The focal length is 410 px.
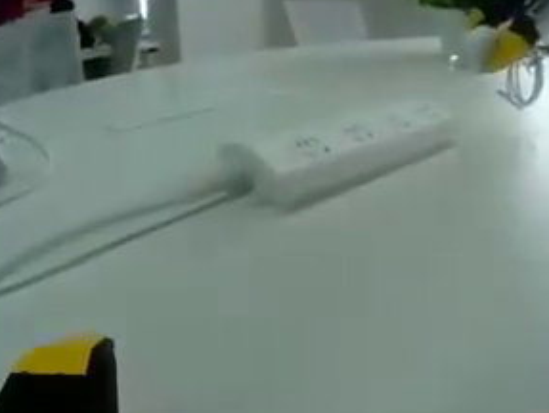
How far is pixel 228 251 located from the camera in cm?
21.0

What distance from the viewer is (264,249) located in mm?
210

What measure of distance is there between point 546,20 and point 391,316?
0.340 m

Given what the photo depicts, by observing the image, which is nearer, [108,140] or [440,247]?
[440,247]

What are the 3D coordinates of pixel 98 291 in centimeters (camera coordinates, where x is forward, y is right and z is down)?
(18.2, -8.6, 4.3)

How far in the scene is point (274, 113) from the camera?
0.418 metres

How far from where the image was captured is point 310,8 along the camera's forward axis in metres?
1.498

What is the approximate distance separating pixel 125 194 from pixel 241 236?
10.1 cm

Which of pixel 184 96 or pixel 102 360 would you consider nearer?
pixel 102 360

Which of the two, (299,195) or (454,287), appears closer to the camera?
(454,287)

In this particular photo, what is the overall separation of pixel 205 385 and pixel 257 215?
4.85 inches

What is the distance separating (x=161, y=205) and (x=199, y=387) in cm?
14.2

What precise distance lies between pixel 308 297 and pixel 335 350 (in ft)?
0.110

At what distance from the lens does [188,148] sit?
0.341 meters

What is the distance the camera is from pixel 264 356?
0.480 feet

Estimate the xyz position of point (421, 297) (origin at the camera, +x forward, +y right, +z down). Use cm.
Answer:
(16.7, 6.3, 4.1)

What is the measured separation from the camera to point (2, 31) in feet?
2.954

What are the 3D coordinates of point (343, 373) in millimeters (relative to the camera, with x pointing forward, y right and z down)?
(136, 23, 61)

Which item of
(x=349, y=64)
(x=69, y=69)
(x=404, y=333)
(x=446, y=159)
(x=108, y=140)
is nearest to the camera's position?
(x=404, y=333)

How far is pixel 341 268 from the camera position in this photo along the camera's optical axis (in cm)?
19.0

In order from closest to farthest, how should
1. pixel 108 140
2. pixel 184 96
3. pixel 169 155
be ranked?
1. pixel 169 155
2. pixel 108 140
3. pixel 184 96

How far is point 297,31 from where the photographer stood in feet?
4.702

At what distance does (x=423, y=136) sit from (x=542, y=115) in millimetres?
219
